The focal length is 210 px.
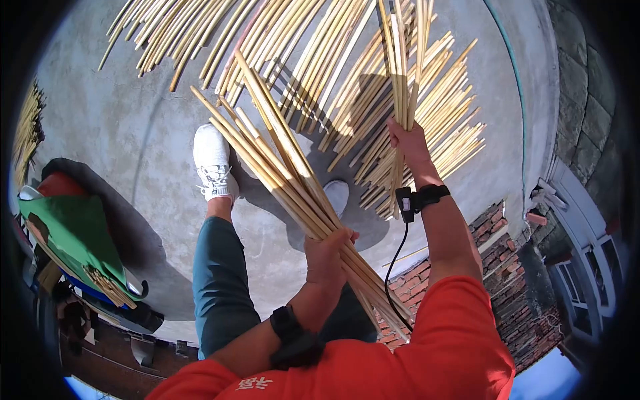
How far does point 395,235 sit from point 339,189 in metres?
0.582

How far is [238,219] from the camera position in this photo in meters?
0.681

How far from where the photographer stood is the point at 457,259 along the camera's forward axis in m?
0.265

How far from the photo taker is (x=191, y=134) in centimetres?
43.1

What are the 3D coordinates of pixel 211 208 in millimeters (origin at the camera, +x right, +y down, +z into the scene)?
(-261, 26, 436)

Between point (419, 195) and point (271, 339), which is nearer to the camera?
point (271, 339)

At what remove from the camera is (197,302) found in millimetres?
282

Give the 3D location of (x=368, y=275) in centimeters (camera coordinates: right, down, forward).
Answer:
(7.9, 13.0, 31.9)

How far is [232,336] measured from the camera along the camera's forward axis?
0.234m

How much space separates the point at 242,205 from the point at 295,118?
0.341 meters

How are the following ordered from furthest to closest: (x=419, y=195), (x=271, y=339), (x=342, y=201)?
1. (x=342, y=201)
2. (x=419, y=195)
3. (x=271, y=339)

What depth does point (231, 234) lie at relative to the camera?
0.423 meters

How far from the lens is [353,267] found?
30.6 centimetres

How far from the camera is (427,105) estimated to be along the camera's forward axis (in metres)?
0.503

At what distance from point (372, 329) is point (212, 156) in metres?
0.560

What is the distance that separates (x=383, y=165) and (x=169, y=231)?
2.731ft

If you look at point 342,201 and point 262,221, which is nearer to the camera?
point 342,201

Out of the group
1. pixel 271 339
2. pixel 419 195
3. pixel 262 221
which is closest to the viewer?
pixel 271 339

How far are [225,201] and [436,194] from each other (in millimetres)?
462

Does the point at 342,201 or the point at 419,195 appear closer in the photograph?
the point at 419,195

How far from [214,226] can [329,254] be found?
27.2 centimetres

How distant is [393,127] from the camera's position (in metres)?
0.384

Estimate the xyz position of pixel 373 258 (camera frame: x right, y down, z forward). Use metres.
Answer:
(0.302, 0.353, 1.137)
